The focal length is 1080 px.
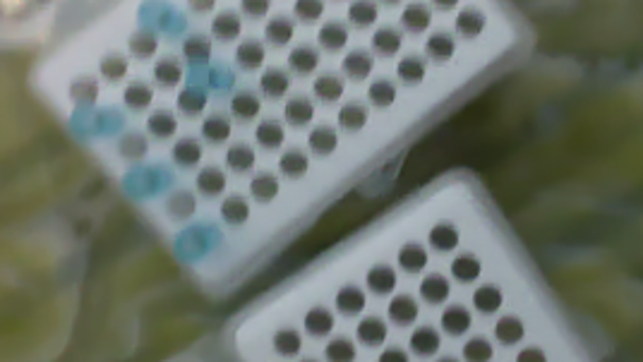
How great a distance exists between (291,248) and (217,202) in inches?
2.04

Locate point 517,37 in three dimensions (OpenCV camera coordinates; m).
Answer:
(0.053, -0.039, 0.292)

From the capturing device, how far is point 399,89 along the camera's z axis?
29.5 cm

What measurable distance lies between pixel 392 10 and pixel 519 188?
0.09 meters

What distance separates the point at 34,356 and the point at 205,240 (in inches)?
3.93

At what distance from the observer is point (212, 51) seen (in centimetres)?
29.8

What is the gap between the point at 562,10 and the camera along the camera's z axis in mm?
346

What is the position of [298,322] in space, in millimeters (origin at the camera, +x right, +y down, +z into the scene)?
(-6, 39, 304)

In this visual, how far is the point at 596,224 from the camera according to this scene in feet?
1.15

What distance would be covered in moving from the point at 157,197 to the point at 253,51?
4.8 cm

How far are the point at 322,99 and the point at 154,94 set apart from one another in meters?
0.05

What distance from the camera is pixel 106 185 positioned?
0.36 metres

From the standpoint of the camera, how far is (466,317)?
0.30 m

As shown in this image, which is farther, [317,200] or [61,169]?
[61,169]

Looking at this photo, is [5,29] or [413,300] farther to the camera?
[5,29]

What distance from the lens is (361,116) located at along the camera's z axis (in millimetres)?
297

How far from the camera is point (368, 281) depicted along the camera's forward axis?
0.990ft

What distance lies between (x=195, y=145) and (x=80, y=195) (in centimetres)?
7.7

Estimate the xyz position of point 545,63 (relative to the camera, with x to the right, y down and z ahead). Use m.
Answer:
(0.073, -0.038, 0.348)

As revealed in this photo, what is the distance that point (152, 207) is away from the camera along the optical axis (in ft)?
0.97
